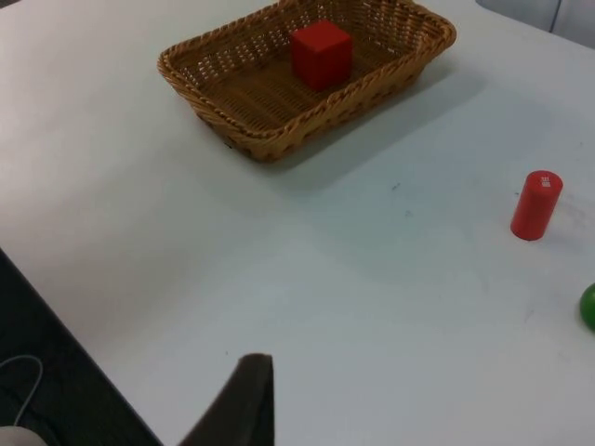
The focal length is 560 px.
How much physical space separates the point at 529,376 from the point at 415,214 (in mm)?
178

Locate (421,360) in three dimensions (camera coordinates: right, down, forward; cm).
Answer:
(9.5, 9.2, 43.2)

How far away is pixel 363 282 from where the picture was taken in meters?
0.48

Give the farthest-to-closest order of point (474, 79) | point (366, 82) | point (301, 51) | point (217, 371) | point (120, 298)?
point (474, 79) → point (301, 51) → point (366, 82) → point (120, 298) → point (217, 371)

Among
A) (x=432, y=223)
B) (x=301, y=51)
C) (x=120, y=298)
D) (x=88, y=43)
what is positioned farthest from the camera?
(x=88, y=43)

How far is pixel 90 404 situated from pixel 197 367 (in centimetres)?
98.9

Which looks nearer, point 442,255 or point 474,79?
point 442,255

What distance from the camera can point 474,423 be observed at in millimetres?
399

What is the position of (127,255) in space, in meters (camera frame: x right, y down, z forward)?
(-0.152, 0.015, 0.511)

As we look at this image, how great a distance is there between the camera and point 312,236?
519 mm

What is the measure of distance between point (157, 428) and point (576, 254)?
1.224 ft

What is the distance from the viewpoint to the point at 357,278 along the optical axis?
1.592 feet

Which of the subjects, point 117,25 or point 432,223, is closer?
point 432,223

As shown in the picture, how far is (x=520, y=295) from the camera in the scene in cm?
46.9

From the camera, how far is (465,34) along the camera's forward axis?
0.74 meters

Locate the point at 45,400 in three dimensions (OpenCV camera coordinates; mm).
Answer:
(-577, 373, 1313)

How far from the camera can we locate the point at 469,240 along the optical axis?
50.9 cm

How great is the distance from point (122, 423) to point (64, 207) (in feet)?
2.80

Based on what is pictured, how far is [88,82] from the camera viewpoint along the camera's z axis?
0.69 meters

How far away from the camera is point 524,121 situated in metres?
0.62

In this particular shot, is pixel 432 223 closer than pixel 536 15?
Yes

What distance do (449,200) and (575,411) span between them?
0.22 m

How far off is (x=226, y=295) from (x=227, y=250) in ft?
0.16
